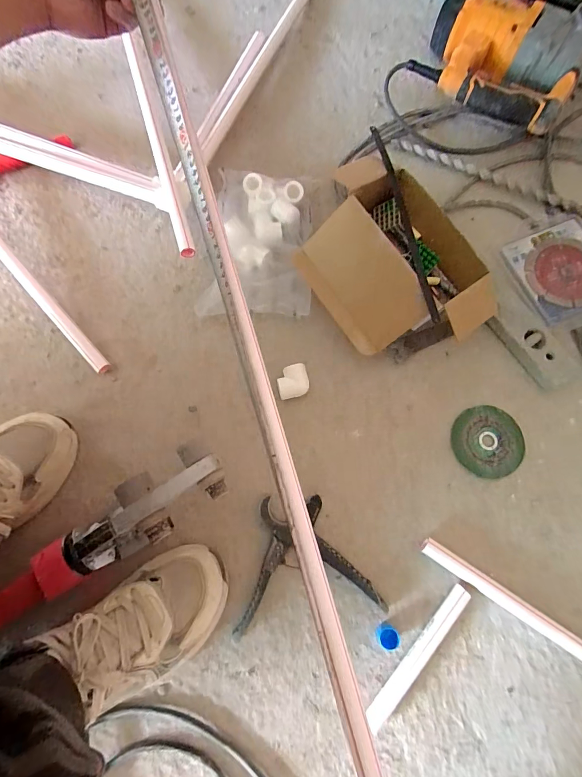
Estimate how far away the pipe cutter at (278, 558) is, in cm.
45.8
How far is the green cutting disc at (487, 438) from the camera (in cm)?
49.5
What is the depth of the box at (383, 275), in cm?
50.0
